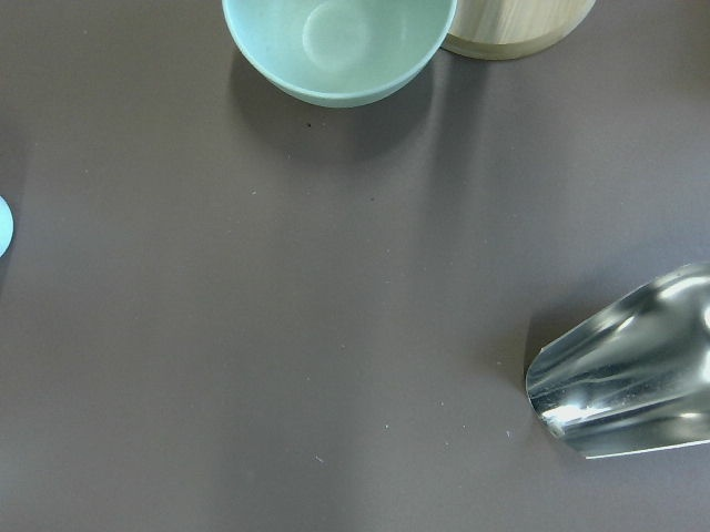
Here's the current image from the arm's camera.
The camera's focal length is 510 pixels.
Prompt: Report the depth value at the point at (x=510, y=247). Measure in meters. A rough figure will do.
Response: 0.33 meters.

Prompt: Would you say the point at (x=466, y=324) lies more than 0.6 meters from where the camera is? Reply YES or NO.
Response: NO.

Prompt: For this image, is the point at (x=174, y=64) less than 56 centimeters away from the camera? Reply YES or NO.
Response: YES.

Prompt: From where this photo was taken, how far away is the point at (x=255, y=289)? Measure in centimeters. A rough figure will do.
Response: 33 centimeters.

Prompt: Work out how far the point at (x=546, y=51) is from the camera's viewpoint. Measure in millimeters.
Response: 345 millimeters.

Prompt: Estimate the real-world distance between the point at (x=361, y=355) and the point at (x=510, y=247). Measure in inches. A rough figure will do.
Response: 5 inches.

